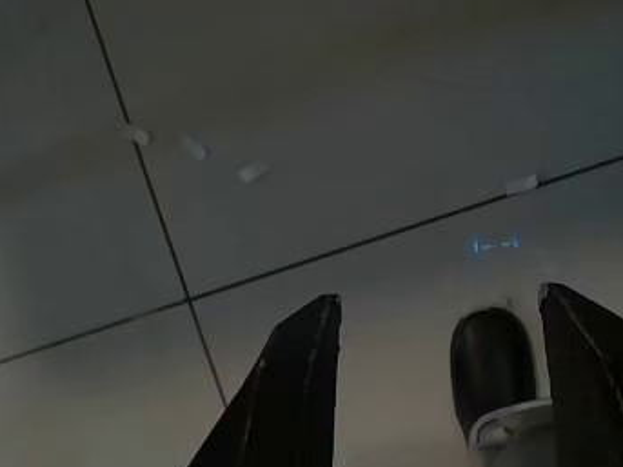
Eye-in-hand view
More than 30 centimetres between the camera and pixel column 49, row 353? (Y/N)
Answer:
Y.
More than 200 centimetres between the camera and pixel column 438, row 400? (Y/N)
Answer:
N.
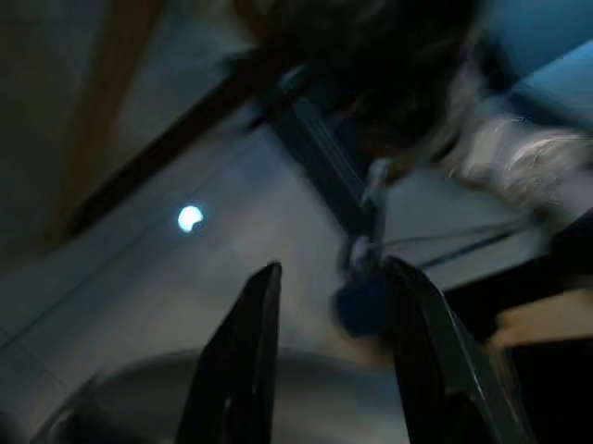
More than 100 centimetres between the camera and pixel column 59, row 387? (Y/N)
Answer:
N.
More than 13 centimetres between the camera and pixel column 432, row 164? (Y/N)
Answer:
Y.
